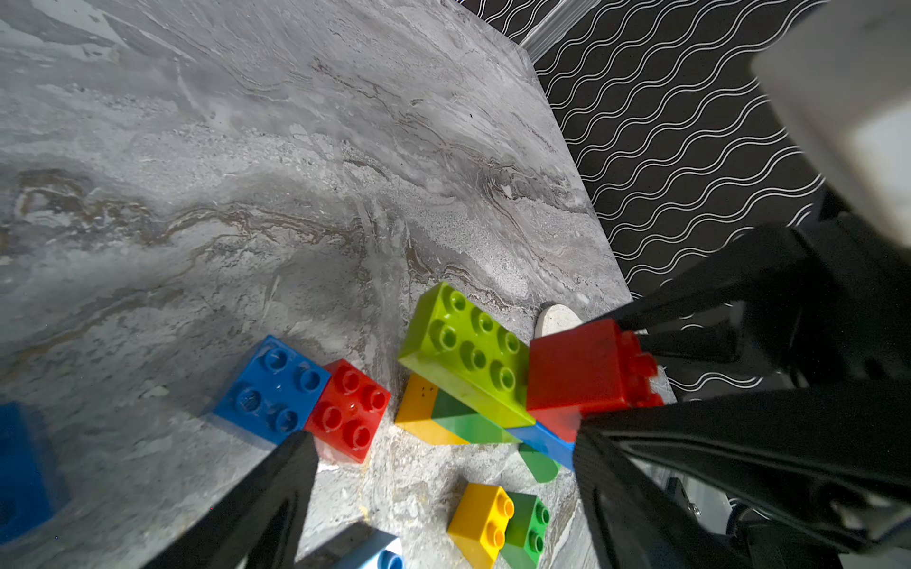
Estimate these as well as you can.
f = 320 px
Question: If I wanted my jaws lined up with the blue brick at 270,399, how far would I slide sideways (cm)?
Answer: About 7.0 centimeters left, I think.

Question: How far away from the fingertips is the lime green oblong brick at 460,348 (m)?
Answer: I estimate 0.039 meters.

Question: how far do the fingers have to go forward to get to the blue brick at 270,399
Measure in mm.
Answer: The blue brick at 270,399: 28 millimeters.

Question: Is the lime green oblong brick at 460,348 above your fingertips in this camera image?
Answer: Yes.

